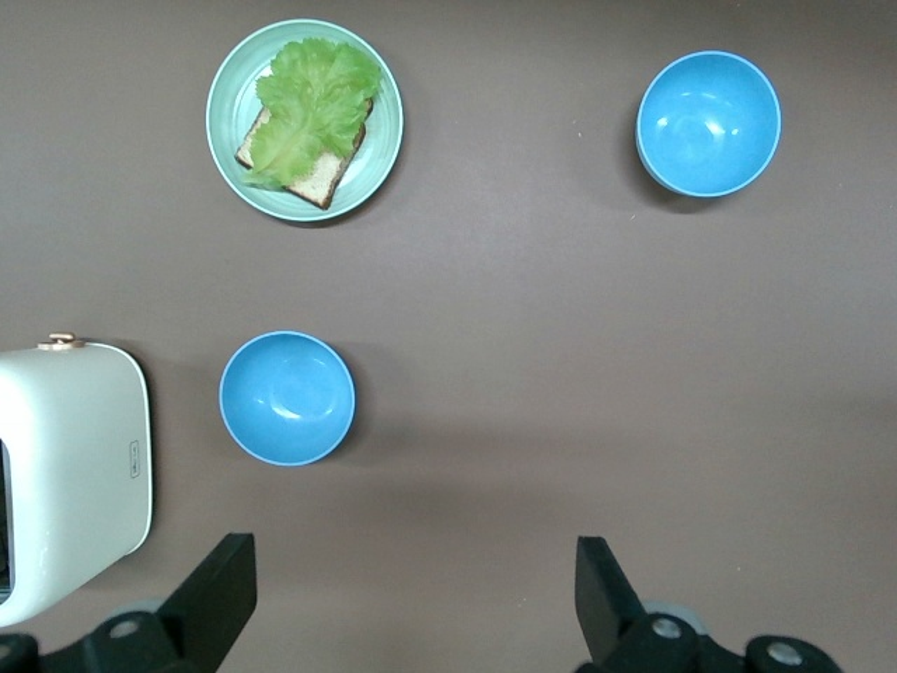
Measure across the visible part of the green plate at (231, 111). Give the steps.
Actual size ≈ 20.0 cm
Opposite edges: (206, 120), (402, 120)
Size in pixels = 402 - 206 = 196 px
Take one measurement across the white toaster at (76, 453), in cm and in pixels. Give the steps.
Actual size ≈ 24.1 cm
Opposite edges: (76, 338), (76, 588)
Size in pixels = 588 - 338 = 250 px
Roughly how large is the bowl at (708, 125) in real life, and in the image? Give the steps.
Actual size ≈ 13.6 cm
Opposite edges: (709, 51), (709, 196)
Size in pixels = 196 - 51 = 145 px
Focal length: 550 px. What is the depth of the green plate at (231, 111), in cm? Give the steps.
Depth = focal length * actual size / size in pixels = 550 * 20.0 / 196 = 56.1 cm
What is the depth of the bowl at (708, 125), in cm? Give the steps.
Depth = focal length * actual size / size in pixels = 550 * 13.6 / 145 = 51.6 cm
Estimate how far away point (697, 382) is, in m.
0.576
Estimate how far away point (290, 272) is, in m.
0.580
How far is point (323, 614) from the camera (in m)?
0.606
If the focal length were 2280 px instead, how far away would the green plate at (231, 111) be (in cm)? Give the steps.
Depth = focal length * actual size / size in pixels = 2280 * 20.0 / 196 = 232.7 cm
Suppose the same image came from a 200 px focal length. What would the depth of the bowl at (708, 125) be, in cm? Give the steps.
Depth = focal length * actual size / size in pixels = 200 * 13.6 / 145 = 18.8 cm
